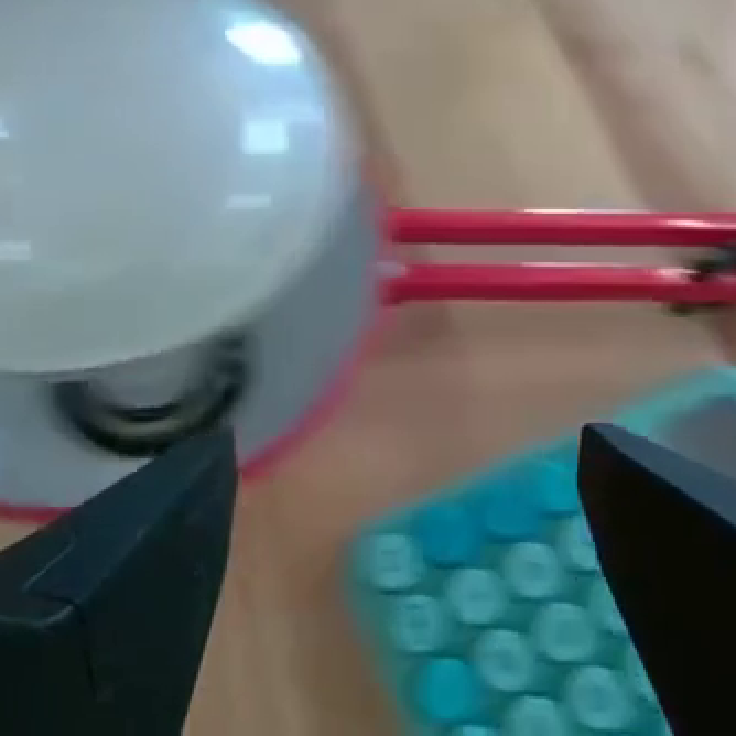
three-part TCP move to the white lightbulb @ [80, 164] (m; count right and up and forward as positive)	[-0.057, 0.042, 0.024]
